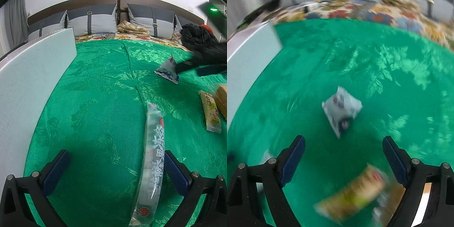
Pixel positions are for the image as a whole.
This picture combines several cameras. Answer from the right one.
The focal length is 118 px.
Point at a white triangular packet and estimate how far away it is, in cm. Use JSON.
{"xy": [340, 108], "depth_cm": 16.1}
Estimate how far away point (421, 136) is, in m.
0.14
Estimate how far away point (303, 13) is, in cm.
61.1
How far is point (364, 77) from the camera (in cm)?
19.2
